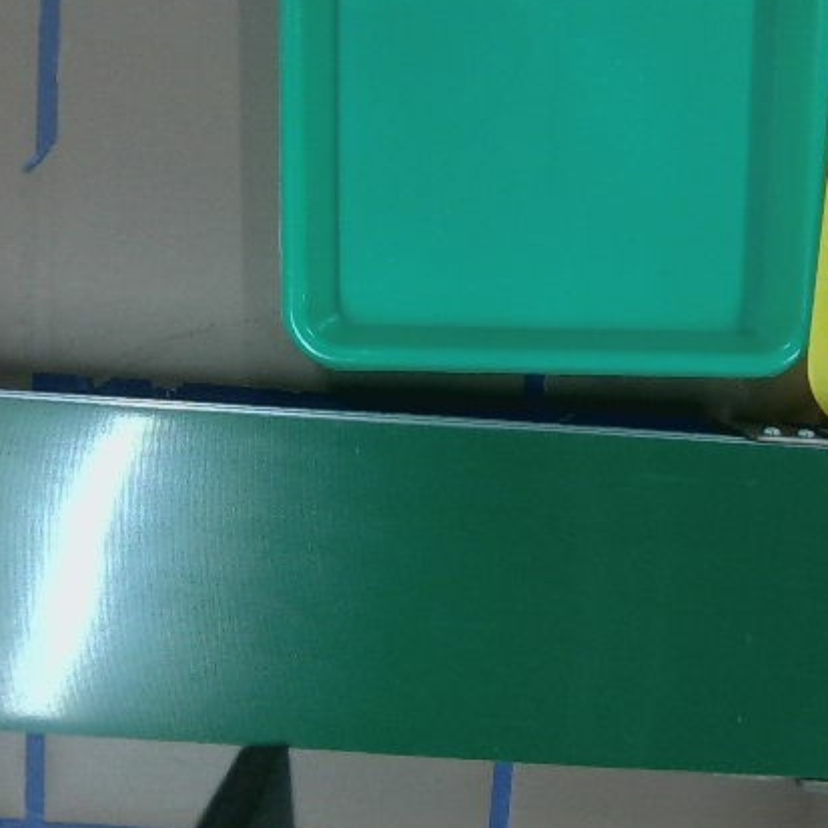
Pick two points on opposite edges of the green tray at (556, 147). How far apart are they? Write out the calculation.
Physical span ≈ 24.9 cm
Edge pixels: (283, 159), (824, 159)
Span in pixels = 824 - 283 = 541 px
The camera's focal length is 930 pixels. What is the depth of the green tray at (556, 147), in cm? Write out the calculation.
Depth = focal length · physical span / span in pixels = 930 · 24.9 / 541 = 42.8 cm
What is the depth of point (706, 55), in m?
0.45
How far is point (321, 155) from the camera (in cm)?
44.3
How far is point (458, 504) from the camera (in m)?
0.41
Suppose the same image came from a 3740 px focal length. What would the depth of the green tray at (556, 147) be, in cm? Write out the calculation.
Depth = focal length · physical span / span in pixels = 3740 · 24.9 / 541 = 172.1 cm
